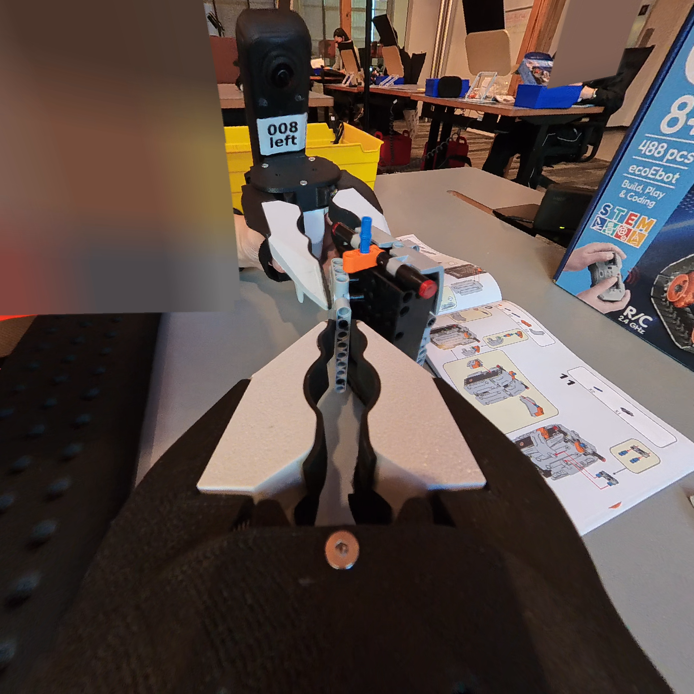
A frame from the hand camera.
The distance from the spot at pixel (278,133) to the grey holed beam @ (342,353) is 0.190 m.
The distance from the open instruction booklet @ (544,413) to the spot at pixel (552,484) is 0.053 m.
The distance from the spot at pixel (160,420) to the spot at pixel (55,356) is 0.102 m.
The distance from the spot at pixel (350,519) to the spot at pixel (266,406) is 0.111 m.
